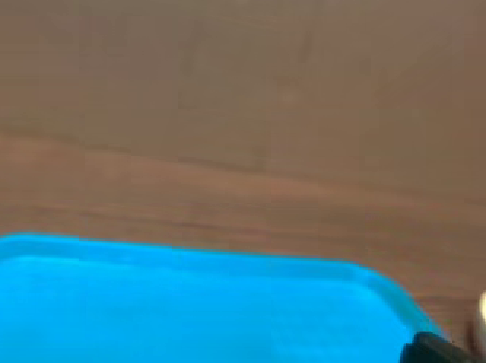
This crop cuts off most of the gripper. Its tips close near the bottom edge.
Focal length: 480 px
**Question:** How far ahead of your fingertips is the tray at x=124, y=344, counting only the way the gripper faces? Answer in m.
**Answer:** Approximately 0.189 metres

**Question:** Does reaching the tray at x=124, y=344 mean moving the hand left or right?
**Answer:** Left

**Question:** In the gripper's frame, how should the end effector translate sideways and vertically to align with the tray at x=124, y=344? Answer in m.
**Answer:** Left: 0.036 metres and down: 0.184 metres

